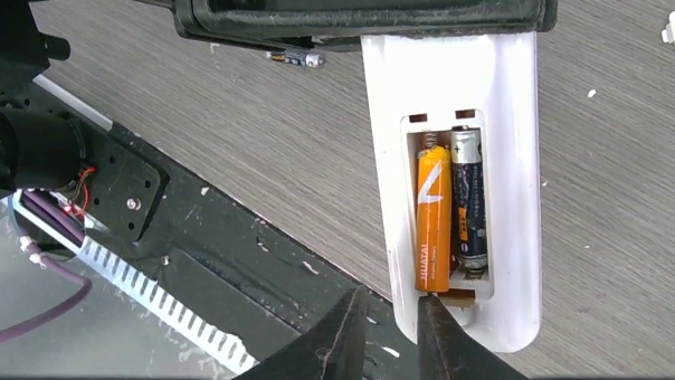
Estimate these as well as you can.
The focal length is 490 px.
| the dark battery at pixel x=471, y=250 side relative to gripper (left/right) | right |
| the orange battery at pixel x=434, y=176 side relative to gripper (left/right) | right |
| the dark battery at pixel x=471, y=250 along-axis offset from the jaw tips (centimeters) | 1 |
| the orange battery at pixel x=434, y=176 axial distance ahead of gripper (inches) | 1 |
